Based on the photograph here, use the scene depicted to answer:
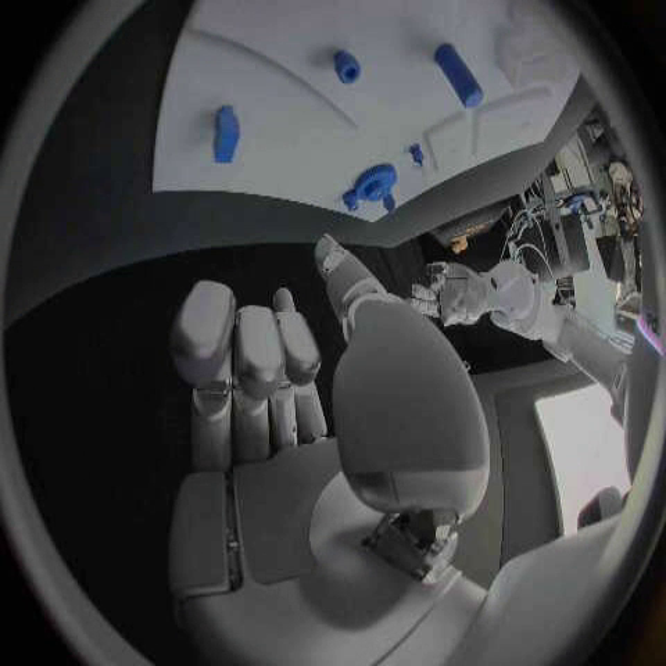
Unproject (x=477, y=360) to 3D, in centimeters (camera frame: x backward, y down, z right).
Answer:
(-243.7, 36.1, 243.6)

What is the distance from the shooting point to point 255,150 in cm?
11.8

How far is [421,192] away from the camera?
0.952 feet

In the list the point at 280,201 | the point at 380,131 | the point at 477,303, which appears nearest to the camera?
the point at 380,131

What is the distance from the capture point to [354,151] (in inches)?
6.25

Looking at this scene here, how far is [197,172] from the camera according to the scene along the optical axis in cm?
10.8

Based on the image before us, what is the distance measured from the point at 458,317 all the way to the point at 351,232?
11.17 inches

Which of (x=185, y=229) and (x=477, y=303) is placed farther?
(x=477, y=303)

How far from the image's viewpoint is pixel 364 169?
0.634 feet

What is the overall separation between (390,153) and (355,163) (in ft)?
0.143

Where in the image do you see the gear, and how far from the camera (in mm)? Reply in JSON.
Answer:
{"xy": [372, 182], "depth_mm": 206}

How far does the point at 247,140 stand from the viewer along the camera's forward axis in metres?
0.106

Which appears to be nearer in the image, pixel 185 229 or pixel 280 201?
pixel 185 229

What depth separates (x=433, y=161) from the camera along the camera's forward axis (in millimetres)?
197

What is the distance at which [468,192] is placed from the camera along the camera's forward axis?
342 mm

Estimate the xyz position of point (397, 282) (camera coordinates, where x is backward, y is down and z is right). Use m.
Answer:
(-1.506, -0.342, 0.596)

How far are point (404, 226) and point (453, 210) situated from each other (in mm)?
175

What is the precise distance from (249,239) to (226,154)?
0.191m
